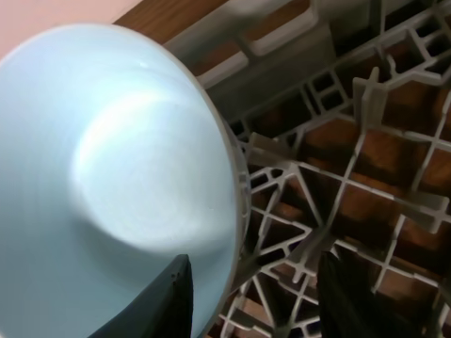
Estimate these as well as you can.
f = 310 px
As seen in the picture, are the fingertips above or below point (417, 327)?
The fingertips appear above point (417, 327) in the picture.
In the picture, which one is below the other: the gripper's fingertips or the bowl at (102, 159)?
The gripper's fingertips appear below the bowl at (102, 159) in the picture.
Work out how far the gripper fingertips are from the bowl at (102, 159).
Distance is 9.9cm.
